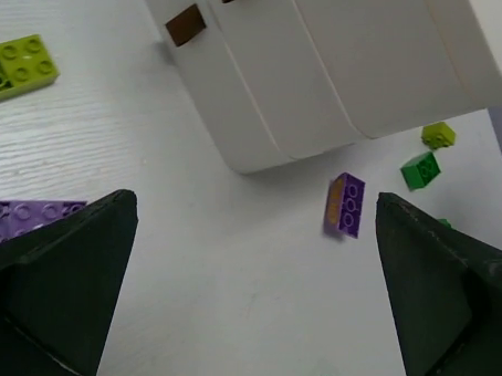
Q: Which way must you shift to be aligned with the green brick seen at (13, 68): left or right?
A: Left.
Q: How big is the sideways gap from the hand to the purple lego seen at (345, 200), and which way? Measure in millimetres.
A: Right 83 millimetres.
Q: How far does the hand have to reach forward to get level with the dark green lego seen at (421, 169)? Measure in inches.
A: 9.7 inches.
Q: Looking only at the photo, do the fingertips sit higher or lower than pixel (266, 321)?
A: Higher.
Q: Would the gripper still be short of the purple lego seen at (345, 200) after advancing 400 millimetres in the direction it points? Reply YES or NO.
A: NO.
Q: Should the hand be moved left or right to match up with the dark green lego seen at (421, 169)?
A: Right.
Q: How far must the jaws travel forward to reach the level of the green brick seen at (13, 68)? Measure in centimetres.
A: 14.4 centimetres.
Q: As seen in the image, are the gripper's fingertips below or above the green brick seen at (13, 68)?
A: Below.
